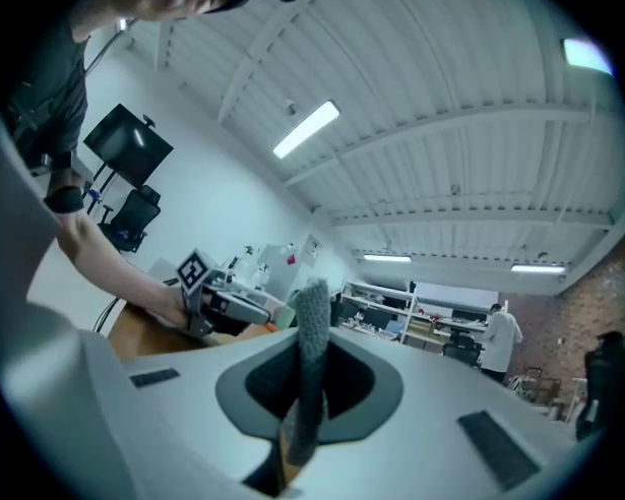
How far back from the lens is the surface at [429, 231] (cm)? 251.1
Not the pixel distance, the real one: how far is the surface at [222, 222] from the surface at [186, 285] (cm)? 238.1
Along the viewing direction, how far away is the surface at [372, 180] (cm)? 218.3
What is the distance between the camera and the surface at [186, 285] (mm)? 214
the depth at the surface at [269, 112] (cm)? 170.1
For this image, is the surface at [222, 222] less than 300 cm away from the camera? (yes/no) Yes
